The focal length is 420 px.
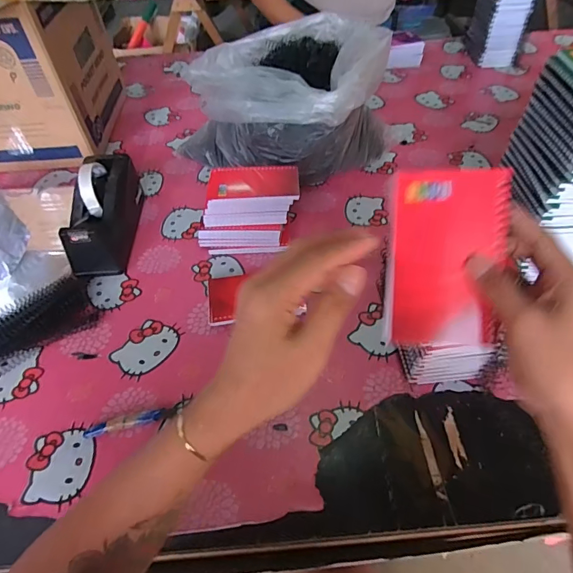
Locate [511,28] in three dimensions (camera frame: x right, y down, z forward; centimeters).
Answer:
(56.1, -64.4, 101.9)

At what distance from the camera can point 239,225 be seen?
0.674 m

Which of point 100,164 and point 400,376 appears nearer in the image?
point 400,376

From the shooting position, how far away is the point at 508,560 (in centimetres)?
110.9

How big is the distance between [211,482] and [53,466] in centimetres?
18.2

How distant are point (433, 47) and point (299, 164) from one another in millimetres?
791

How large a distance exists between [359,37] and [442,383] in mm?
569

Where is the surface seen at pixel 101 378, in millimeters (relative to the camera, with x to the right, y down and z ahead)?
(-239, 118, 549)

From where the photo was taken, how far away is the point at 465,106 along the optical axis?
0.970 meters

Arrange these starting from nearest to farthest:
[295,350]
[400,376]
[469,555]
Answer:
[295,350] < [400,376] < [469,555]

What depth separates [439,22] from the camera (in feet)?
7.629

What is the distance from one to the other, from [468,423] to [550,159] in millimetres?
325

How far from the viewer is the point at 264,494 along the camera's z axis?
451 mm

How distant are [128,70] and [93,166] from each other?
0.667 metres

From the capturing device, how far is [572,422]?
259 millimetres

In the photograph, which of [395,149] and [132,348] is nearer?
[132,348]

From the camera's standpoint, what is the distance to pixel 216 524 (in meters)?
0.434

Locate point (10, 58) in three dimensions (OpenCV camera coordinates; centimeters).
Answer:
(-46.1, -38.2, 70.5)

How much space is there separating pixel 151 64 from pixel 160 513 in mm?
1245

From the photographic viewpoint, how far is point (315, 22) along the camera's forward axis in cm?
78.6

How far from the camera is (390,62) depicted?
1109 millimetres

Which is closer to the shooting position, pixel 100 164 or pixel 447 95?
pixel 100 164

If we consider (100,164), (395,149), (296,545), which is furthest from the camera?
(395,149)
